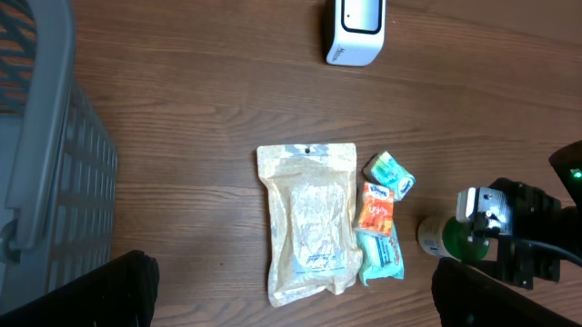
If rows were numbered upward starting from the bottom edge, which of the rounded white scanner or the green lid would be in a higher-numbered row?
The rounded white scanner.
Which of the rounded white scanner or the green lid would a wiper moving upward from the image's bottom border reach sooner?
The green lid.
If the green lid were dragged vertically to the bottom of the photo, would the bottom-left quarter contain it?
No.
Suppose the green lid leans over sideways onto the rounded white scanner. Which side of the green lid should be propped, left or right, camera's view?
Left.
